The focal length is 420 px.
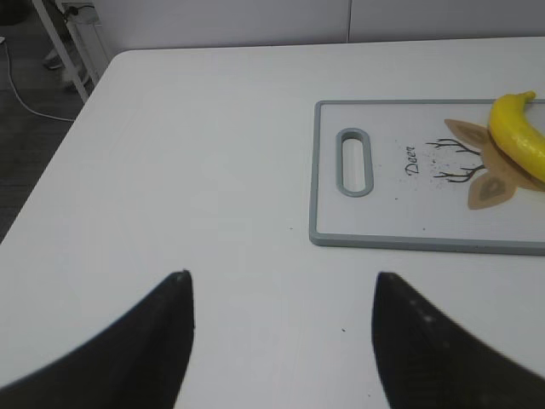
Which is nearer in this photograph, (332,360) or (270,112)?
(332,360)

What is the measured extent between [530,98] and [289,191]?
31.0cm

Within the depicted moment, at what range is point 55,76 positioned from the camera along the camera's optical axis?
1.99 meters

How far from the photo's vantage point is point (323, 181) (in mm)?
465

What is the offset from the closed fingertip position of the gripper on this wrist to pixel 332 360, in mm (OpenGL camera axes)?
(44, -104, -221)

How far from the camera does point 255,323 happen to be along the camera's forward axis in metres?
0.37

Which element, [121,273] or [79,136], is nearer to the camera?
[121,273]

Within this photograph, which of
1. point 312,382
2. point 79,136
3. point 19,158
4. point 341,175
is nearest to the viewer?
point 312,382

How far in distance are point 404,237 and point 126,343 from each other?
1.183 feet

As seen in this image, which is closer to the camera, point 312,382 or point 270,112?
point 312,382

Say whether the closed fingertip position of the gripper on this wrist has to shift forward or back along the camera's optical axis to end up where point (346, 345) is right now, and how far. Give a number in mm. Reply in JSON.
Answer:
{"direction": "forward", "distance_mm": 227}

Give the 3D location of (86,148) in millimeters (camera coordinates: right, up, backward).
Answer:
(-243, 56, -542)

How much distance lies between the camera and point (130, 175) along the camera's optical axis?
0.50 metres

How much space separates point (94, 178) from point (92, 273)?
13.7 centimetres

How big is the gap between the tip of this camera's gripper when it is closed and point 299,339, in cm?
25.2

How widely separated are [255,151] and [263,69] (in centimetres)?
18.1

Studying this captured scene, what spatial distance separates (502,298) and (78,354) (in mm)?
376

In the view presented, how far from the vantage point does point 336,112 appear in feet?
1.79

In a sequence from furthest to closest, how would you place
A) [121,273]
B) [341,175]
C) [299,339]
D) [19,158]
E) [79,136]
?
[19,158]
[79,136]
[341,175]
[121,273]
[299,339]

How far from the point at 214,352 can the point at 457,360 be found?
0.31 m

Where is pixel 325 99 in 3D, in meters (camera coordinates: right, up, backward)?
(0.069, 0.127, -0.572)

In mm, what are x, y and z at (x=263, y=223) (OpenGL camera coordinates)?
(-12, -33, -438)

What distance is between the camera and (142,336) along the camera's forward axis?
8.3cm

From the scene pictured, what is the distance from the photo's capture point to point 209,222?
445mm

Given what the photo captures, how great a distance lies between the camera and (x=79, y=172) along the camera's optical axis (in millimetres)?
512

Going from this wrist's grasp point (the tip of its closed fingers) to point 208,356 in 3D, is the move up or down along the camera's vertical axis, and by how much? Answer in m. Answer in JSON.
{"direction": "down", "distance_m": 0.105}

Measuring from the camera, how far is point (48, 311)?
0.39 meters
